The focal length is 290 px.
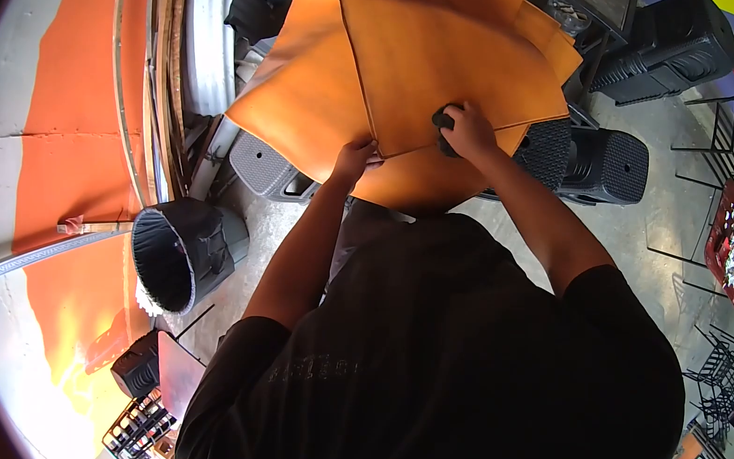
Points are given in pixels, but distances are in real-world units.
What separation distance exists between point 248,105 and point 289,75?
5.62 inches

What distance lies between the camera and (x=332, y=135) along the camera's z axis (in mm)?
630

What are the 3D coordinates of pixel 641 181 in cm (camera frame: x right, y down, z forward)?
(109.5, -17.6, 75.4)

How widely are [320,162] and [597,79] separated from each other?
1599 mm

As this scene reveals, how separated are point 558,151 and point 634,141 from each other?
57.9cm

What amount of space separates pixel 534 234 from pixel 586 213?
1.26m

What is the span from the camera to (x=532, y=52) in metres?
0.55

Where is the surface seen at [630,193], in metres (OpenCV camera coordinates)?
(1.019, -0.122, 0.769)

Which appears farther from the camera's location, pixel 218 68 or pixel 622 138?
pixel 218 68

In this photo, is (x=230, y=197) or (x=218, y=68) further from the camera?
(x=230, y=197)

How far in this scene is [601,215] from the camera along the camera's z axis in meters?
1.26

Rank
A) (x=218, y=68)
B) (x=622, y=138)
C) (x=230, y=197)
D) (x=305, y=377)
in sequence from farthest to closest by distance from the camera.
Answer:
(x=230, y=197), (x=218, y=68), (x=622, y=138), (x=305, y=377)

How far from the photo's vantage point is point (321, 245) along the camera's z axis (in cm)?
49.5

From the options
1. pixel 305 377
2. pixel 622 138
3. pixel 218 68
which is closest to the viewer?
pixel 305 377

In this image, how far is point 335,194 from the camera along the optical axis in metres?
0.55

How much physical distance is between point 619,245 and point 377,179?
1642 millimetres

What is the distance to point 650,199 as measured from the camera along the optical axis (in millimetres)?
1182

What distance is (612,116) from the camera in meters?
1.17

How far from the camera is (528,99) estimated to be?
0.56m

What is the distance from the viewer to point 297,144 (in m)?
0.66

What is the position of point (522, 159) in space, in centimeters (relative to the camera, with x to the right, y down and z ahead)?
(39.5, -17.8, 64.9)

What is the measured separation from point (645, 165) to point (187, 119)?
8.451 ft
